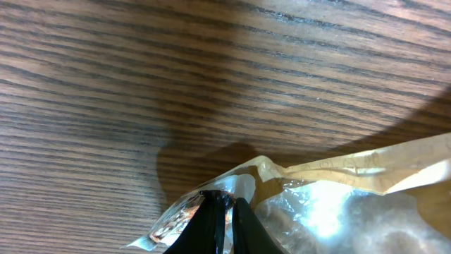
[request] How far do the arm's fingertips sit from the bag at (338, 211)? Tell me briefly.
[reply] The fingertips are 2.1 in from the bag at (338, 211).
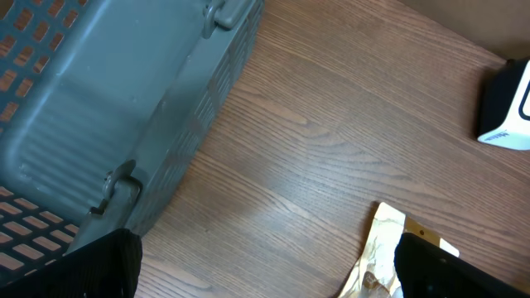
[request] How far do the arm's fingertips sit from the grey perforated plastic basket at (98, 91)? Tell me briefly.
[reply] The fingertips are 16.0 in from the grey perforated plastic basket at (98, 91).
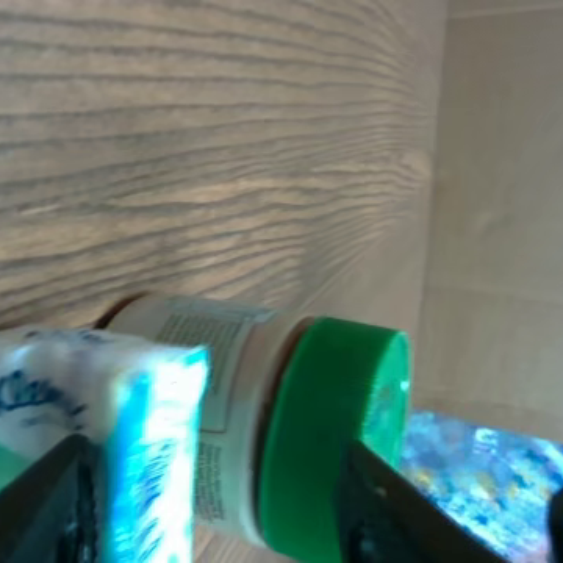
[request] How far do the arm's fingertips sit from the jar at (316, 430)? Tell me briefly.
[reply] The fingertips are 1.2 in from the jar at (316, 430).
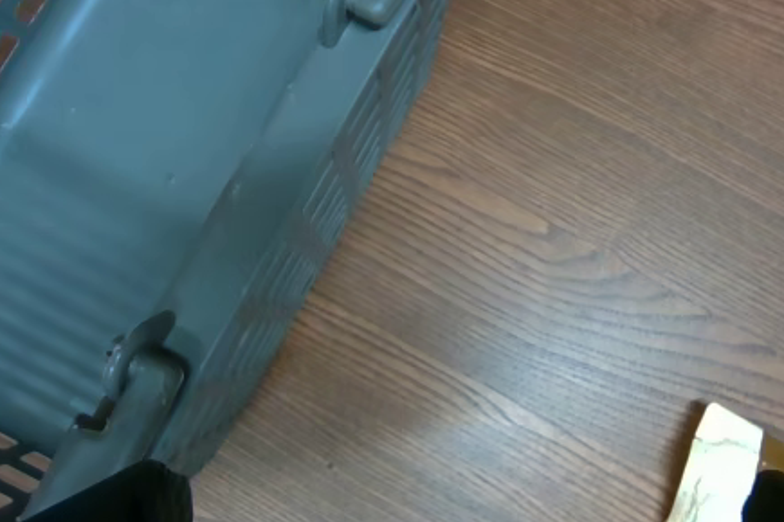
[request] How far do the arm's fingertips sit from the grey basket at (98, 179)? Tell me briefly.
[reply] The fingertips are 15.8 in from the grey basket at (98, 179).
